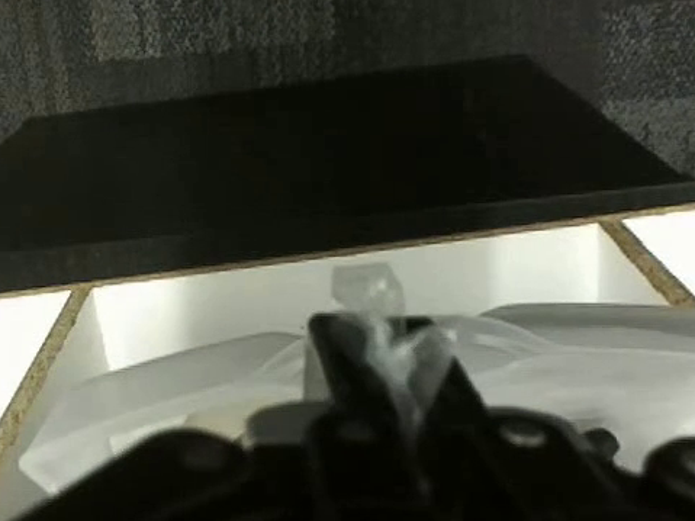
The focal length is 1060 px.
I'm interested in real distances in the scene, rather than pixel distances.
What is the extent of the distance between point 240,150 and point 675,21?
473 millimetres

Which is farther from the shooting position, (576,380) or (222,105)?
(222,105)

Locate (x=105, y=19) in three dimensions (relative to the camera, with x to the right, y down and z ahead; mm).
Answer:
(-239, -238, 1044)

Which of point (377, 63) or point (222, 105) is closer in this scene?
point (222, 105)

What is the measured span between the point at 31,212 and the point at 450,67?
1.587 ft

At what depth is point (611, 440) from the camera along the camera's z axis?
24.9cm

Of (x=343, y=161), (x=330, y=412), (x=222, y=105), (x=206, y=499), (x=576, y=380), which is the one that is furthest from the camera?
(x=222, y=105)

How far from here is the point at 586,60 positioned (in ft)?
3.54

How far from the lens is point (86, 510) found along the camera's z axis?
105 millimetres

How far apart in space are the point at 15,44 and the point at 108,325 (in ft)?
1.74

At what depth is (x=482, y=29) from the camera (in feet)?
3.49

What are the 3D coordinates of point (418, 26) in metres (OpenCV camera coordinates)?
(0.063, -0.222, 1.060)

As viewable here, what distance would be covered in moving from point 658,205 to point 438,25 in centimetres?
47.8

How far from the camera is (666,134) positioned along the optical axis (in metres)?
1.11

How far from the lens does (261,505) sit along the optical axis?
0.391 feet

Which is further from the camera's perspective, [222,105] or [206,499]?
[222,105]

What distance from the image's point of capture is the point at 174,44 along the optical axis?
1.05 m

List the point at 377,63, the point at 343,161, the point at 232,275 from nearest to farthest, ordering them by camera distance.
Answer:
1. the point at 232,275
2. the point at 343,161
3. the point at 377,63

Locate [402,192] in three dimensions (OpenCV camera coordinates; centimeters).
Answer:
(3.1, -4.1, 66.7)

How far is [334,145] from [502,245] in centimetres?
21.9

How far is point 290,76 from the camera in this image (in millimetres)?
1070

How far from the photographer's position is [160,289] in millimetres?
617

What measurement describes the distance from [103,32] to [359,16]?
24.9 centimetres
